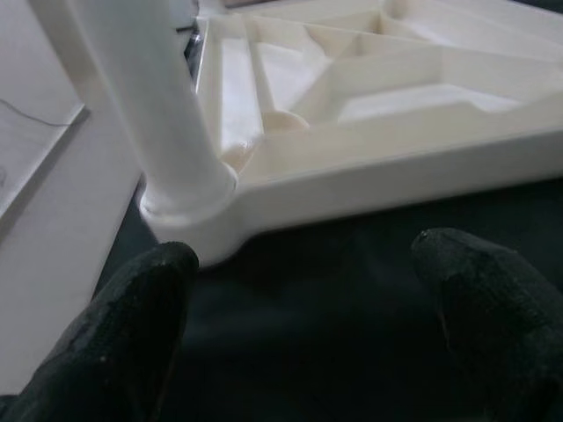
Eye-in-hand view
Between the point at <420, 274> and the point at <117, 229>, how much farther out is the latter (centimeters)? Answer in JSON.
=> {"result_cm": 13}
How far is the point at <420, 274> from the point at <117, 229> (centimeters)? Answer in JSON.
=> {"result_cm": 19}
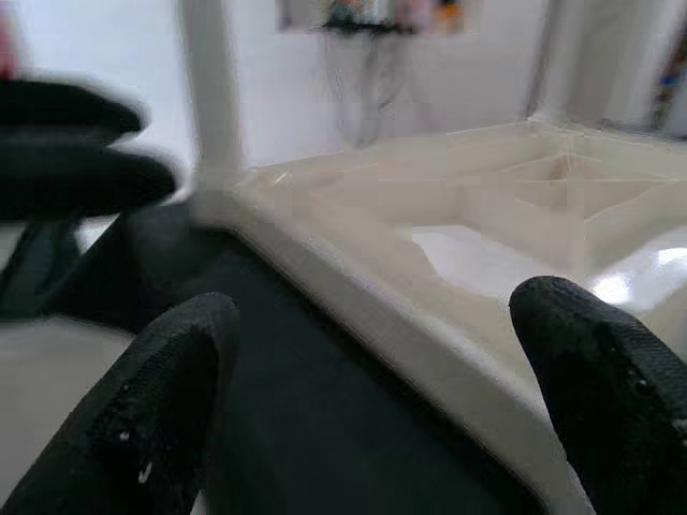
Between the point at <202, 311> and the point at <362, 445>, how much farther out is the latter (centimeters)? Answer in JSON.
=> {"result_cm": 11}
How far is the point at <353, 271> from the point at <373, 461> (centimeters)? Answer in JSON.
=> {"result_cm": 10}
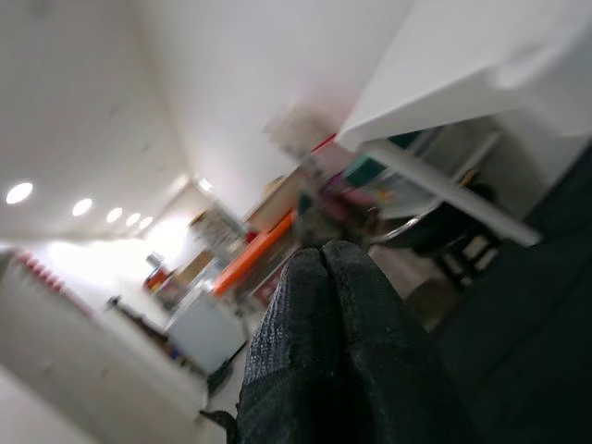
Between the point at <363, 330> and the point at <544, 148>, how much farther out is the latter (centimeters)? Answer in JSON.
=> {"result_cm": 81}
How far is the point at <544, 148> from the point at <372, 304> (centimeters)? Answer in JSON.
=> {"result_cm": 99}
